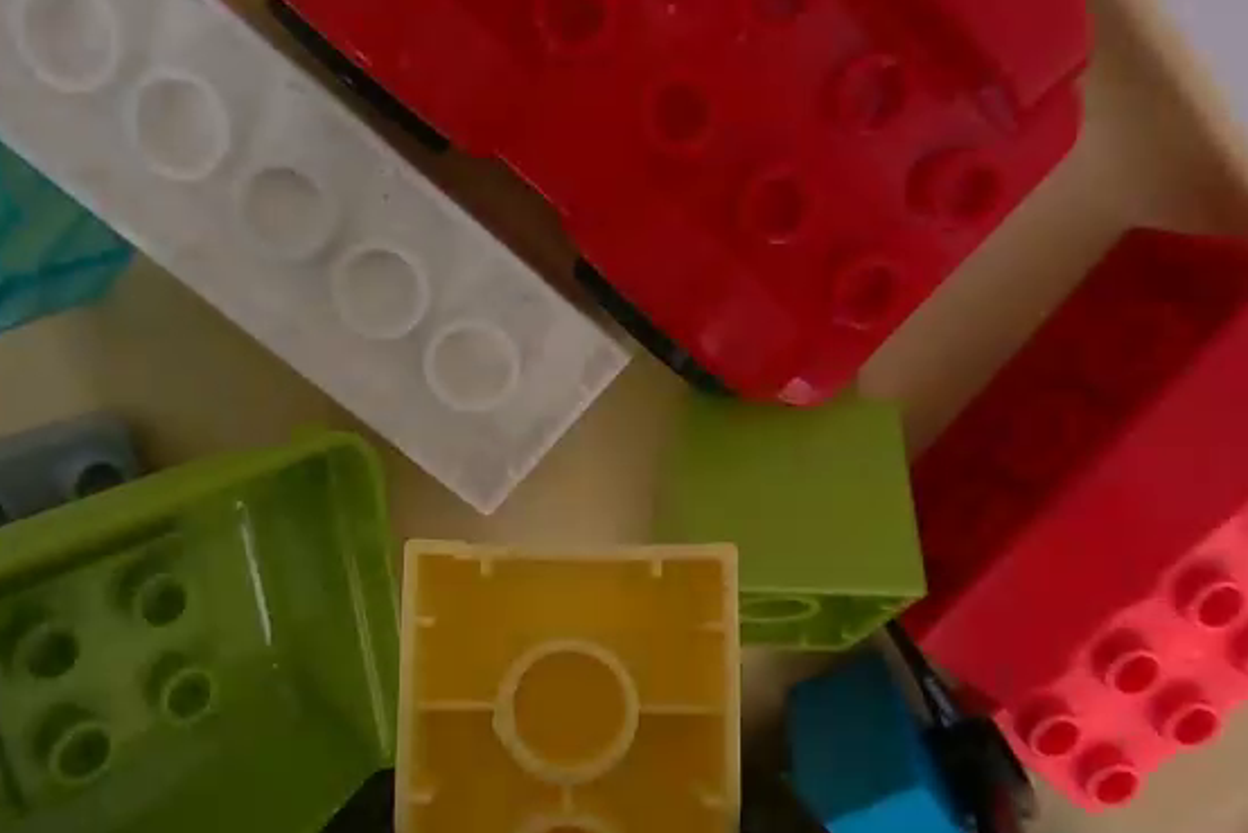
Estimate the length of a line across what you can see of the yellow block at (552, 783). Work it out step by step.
True span ≈ 3.1 cm
Edge pixels: (400, 783), (739, 783)
Span in pixels = 739 - 400 = 339 px
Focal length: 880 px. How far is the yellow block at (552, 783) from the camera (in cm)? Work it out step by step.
Depth = focal length · true span / span in pixels = 880 · 3.1 / 339 = 8.0 cm
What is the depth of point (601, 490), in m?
0.146
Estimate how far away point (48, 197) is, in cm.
11.8
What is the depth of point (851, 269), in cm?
10.8
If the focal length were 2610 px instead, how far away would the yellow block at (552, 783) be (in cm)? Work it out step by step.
Depth = focal length · true span / span in pixels = 2610 · 3.1 / 339 = 23.9 cm
